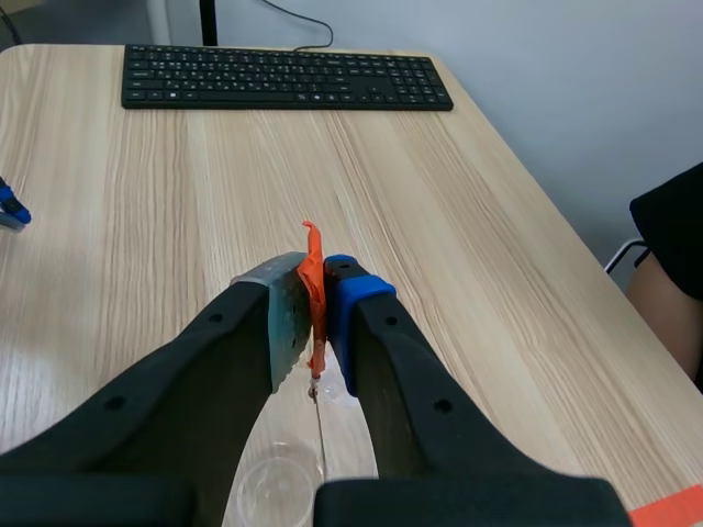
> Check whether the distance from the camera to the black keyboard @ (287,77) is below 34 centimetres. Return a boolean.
False
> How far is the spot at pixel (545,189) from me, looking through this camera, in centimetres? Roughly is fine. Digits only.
75
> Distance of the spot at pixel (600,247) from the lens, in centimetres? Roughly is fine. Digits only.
78
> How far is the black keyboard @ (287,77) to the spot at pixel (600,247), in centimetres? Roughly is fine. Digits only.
62
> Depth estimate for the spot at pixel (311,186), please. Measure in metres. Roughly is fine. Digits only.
0.46
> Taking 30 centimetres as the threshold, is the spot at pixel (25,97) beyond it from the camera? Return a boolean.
True
